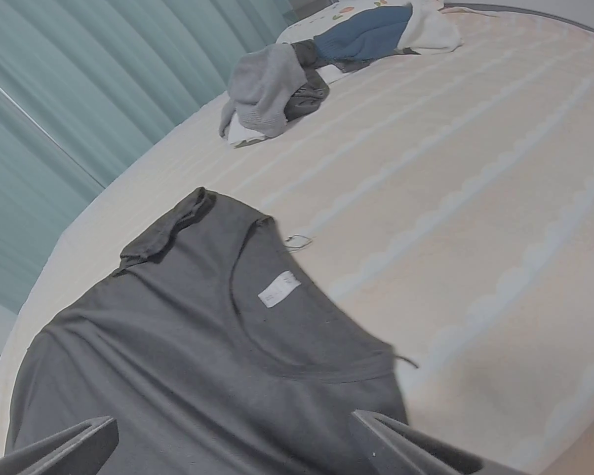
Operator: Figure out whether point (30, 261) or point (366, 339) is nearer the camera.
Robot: point (366, 339)
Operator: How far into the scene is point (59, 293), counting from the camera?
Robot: 450 mm
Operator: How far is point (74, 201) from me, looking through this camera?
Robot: 1261 mm
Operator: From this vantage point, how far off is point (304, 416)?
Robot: 124 mm
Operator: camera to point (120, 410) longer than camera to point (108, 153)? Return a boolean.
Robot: false
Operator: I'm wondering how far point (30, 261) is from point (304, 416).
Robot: 2278 mm
